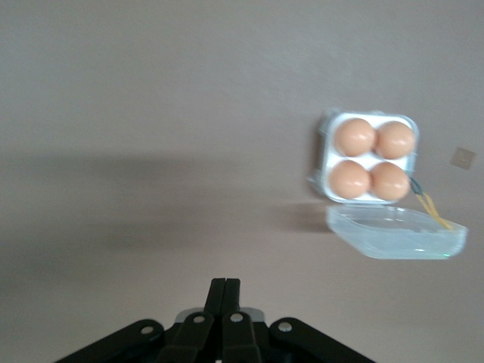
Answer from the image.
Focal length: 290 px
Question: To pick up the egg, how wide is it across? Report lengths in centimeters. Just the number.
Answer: 4.2

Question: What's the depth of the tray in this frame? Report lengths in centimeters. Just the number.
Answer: 32.2

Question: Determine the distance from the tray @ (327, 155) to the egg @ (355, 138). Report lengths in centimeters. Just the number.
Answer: 3.8

